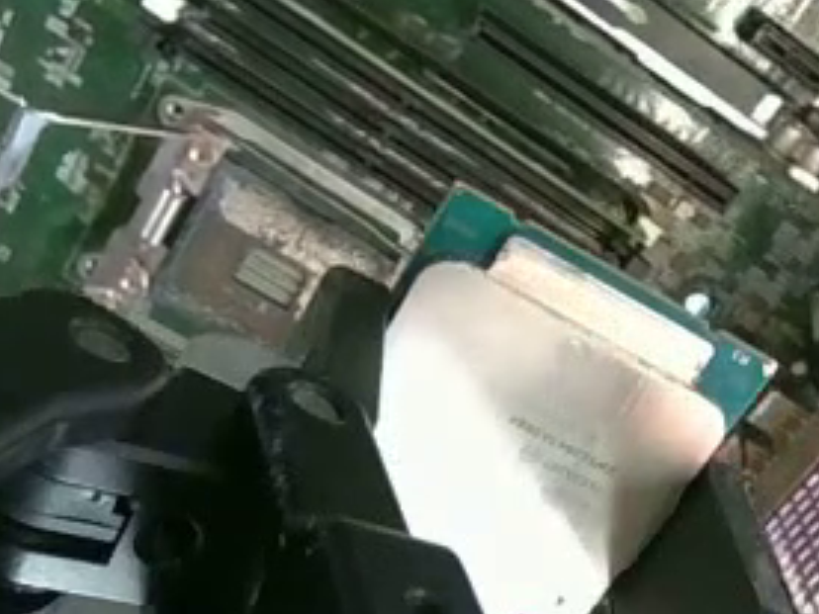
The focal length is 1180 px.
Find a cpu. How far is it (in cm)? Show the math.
Position in the image: (550, 449)
Edges: (384, 353), (662, 518)
Apparent size = √((662 − 384)² + (518 − 353)²) = 323 px
Actual size ≈ 4.0 cm
Depth = focal length × actual size ÷ apparent size = 1180 × 4.0 ÷ 323 = 14.6 cm
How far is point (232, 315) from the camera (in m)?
0.37
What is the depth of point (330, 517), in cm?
9.3
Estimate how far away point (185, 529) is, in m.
0.11
